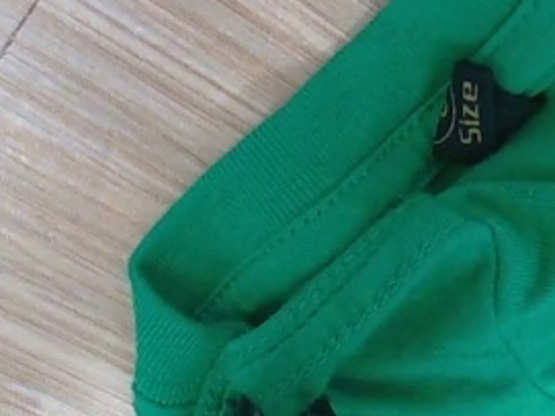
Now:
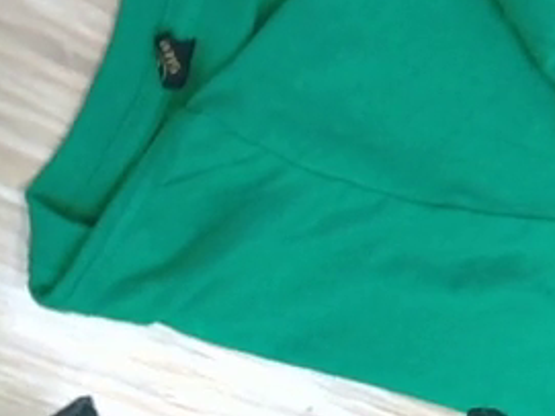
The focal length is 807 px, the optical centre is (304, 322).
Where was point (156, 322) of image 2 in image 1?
out of view
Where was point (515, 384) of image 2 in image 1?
out of view
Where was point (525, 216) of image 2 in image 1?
out of view
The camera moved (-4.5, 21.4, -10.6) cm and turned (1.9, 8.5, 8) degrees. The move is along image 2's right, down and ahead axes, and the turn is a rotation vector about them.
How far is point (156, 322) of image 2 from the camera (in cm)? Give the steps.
In image 1: out of view, so can't triangulate
Depth ≈ 30.8 cm
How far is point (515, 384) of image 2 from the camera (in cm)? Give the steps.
In image 1: out of view, so can't triangulate
Depth ≈ 36.5 cm
